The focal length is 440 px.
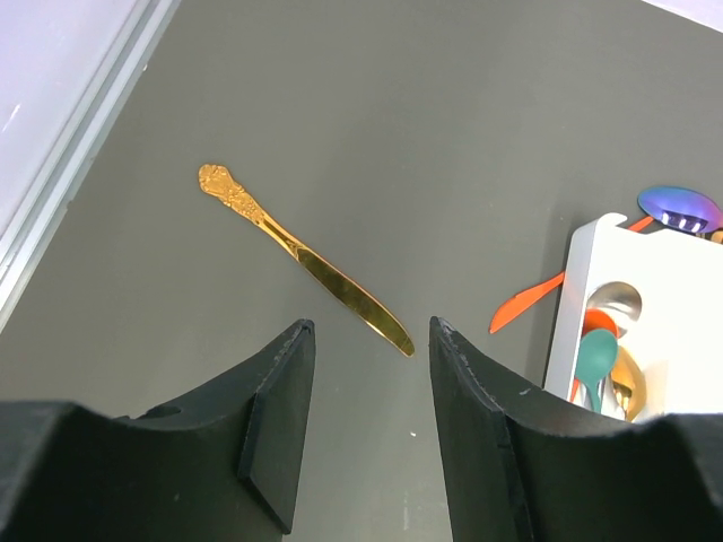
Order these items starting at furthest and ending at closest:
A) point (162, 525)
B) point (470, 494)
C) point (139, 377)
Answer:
1. point (139, 377)
2. point (470, 494)
3. point (162, 525)

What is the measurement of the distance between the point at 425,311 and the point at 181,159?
237mm

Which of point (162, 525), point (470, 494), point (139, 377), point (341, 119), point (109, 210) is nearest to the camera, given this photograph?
point (162, 525)

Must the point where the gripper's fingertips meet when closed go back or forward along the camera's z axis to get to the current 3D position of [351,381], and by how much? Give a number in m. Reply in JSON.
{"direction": "forward", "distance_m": 0.193}

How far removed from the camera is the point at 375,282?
359 mm

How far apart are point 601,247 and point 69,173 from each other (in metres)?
0.45

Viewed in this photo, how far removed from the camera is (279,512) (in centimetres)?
9.6

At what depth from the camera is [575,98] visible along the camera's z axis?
1.359 feet

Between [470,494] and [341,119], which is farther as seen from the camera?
[341,119]

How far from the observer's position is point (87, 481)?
38 mm

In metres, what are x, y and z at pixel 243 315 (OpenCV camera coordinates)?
(-0.096, 0.034, 0.343)

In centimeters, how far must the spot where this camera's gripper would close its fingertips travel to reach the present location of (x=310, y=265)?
21.3

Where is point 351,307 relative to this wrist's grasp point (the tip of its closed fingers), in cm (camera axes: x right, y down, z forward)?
(-1.3, 0.9, 20.3)

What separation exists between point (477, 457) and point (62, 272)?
0.36 meters

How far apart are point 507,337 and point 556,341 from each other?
0.04 metres

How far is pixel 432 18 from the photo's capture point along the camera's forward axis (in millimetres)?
416

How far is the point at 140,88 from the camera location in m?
0.37

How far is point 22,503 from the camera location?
0.03m

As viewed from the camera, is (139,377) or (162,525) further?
(139,377)

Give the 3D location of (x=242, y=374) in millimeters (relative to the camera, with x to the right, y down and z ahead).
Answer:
(-27, 22, 95)

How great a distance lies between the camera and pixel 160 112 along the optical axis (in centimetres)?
37.0

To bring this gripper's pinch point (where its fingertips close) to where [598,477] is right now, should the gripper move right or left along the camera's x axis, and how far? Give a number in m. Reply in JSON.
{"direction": "right", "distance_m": 0.022}

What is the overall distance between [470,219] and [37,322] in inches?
13.76

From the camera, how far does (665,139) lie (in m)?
0.42

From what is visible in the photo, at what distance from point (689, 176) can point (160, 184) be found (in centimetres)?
47.5

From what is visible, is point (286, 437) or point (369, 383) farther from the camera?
point (369, 383)

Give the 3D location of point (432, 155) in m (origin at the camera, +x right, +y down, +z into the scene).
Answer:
(0.057, -0.102, 0.387)
